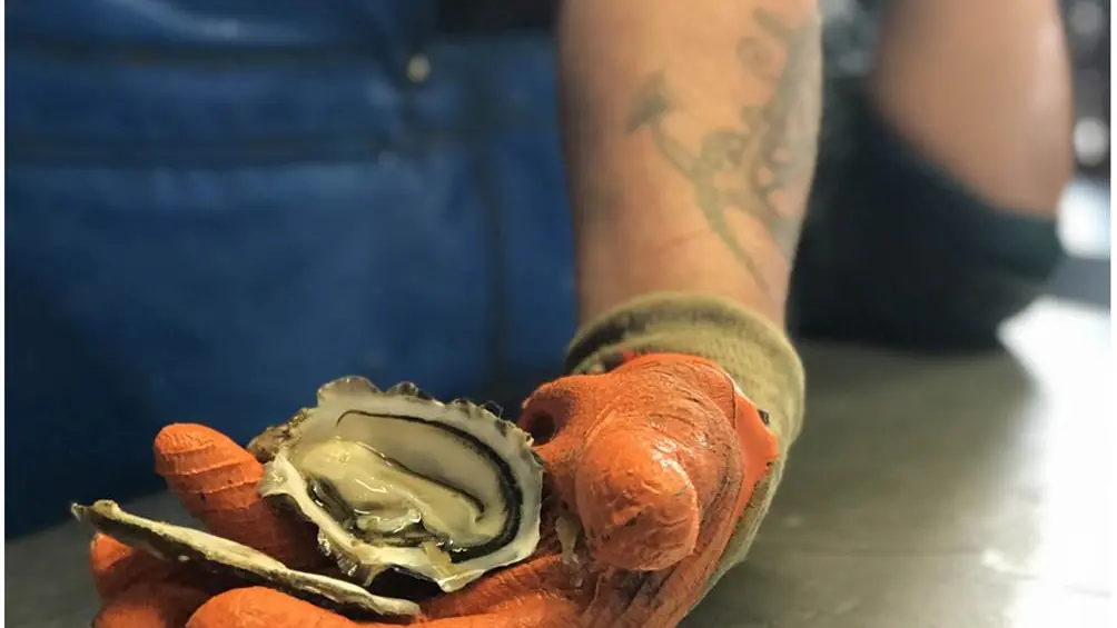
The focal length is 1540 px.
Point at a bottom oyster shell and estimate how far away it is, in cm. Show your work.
Location: (235, 560)
Endpoints: (70, 507), (415, 614)
Span in the image = sqrt((415 - 70)**2 + (614 - 507)**2) = 361 px
Real span ~ 9.5 cm
Depth = focal length * real span / span in the image = 1540 * 9.5 / 361 = 40.5 cm
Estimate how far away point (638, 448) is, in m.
0.394
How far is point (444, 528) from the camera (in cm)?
42.9
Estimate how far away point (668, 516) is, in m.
0.388
